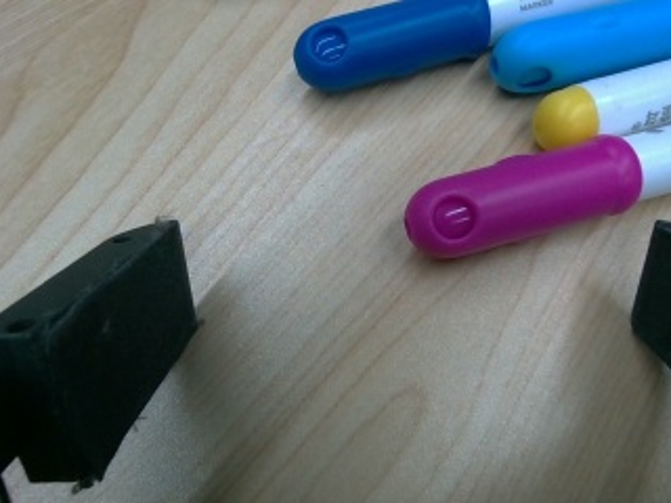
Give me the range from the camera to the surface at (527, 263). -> The surface at (527, 263) is at a depth of 96 millimetres.
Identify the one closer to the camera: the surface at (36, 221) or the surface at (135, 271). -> Between the surface at (36, 221) and the surface at (135, 271), the one that comes first in depth is the surface at (135, 271).
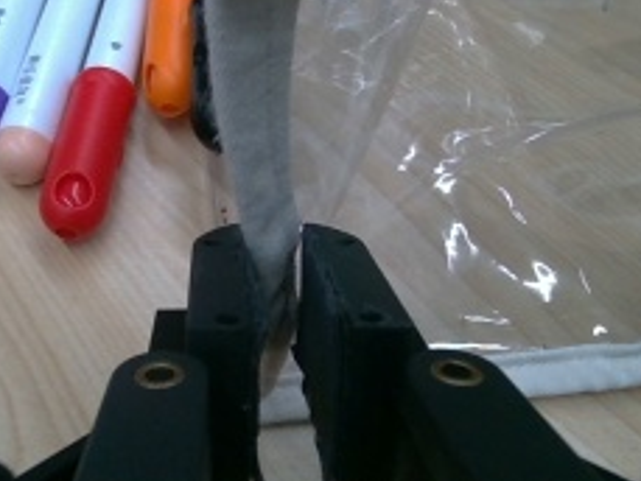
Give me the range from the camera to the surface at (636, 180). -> The surface at (636, 180) is at a depth of 202 millimetres.
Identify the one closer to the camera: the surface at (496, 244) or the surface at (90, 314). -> Between the surface at (496, 244) and the surface at (90, 314), the one that comes first in depth is the surface at (90, 314).
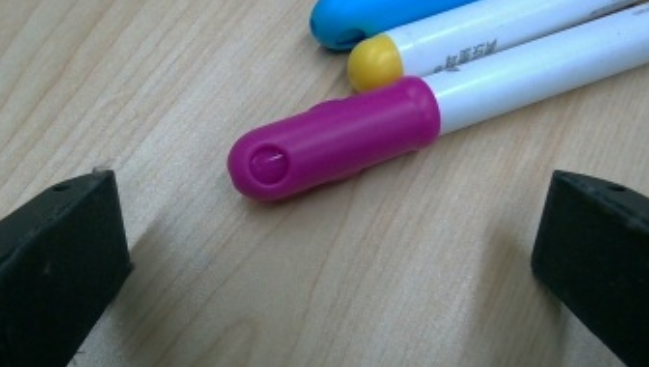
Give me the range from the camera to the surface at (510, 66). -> The surface at (510, 66) is at a depth of 102 millimetres.
